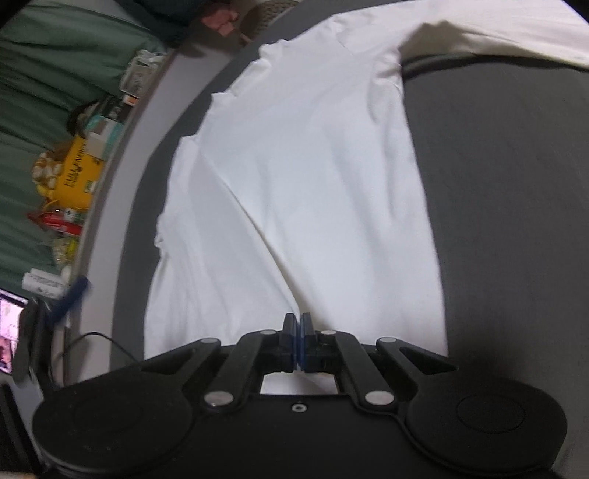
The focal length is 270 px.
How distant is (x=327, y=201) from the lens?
20.7 centimetres

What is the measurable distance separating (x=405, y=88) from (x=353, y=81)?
58 mm

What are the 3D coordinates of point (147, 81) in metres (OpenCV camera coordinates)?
(-0.793, -0.911, 1.058)

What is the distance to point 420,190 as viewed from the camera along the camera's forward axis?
15.6 cm

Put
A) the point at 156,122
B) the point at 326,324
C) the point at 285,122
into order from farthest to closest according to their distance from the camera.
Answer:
the point at 156,122
the point at 285,122
the point at 326,324

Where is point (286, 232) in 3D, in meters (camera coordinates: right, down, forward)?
(-0.010, -0.019, 0.228)

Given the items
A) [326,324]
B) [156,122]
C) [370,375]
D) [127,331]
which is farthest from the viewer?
[156,122]

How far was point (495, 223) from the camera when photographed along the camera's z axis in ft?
0.390

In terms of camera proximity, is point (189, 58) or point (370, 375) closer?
point (370, 375)

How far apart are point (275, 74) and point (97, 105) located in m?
1.501

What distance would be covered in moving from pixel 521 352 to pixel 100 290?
0.966 m

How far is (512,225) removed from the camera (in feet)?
0.367

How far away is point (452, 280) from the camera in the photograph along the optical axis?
130mm

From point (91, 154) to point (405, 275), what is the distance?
146.9 cm

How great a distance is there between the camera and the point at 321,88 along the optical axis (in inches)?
9.82

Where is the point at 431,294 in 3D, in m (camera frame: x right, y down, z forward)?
(0.072, 0.021, 0.136)

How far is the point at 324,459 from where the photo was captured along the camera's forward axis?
1.63 inches

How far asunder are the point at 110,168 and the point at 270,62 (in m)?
0.779

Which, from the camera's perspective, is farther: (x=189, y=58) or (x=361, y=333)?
(x=189, y=58)

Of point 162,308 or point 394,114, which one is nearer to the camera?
point 394,114

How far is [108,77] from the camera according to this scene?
3.254 feet

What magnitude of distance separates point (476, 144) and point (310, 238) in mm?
138

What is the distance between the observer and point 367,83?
0.203 m
